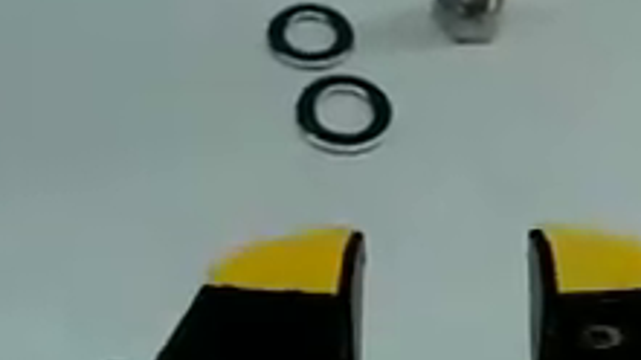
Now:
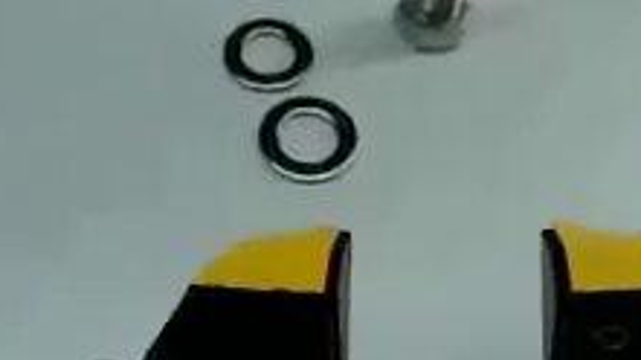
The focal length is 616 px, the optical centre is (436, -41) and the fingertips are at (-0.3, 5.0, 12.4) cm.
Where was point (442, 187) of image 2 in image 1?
[470, 168]
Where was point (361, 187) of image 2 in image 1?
[392, 163]
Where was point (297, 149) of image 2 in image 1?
[333, 121]
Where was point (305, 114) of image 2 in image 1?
[342, 91]
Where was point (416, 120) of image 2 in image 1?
[449, 106]
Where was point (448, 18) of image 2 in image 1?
[484, 11]
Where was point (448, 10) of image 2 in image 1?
[484, 2]
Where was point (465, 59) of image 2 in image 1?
[499, 51]
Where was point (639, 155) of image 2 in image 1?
out of view
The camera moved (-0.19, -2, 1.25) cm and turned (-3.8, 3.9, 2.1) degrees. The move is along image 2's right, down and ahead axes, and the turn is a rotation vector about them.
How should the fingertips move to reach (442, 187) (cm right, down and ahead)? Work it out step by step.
In image 1: (470, 168)
Lens distortion: small
Without the rotation = (470, 168) rotated by (3.8, -3.9, -2.1) degrees = (435, 122)
Disparity in y = 122 - 187 = -65 px
Pixels from centre = 122 - (-41) = 163 px
Depth = (focal length * move down - pixels from centre * move ahead) / disparity = (616 * (-2) - 163 * 1.25) / (-65) = (-1232 - 203.75) / (-65) = -1435.75 / (-65) = 22.1 cm
Right of the camera ≈ 0.2 cm
Down from the camera ≈ 8.5 cm
Offset = (right, down, depth) - fingertips = (0.2, 8.5, 22.1) - (-0.3, 5.0, 12.4) = (0.5, 3.5, 9.7) cm
Between the fingers? no
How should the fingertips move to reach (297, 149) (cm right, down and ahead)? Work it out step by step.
In image 1: (333, 121)
Lens distortion: small
Without the rotation = (333, 121) rotated by (3.8, -3.9, -2.1) degrees = (297, 84)
Disparity in y = 84 - 149 = -65 px
Pixels from centre = 84 - (-41) = 125 px
Depth = (focal length * move down - pixels from centre * move ahead) / disparity = (616 * (-2) - 125 * 1.25) / (-65) = (-1232 - 156.25) / (-65) = -1388.25 / (-65) = 21.4 cm
Right of the camera ≈ -5.1 cm
Down from the camera ≈ 7.0 cm
Offset = (right, down, depth) - fingertips = (-5.1, 7.0, 21.4) - (-0.3, 5.0, 12.4) = (-4.8, 2.0, 9.0) cm
Between the fingers? no
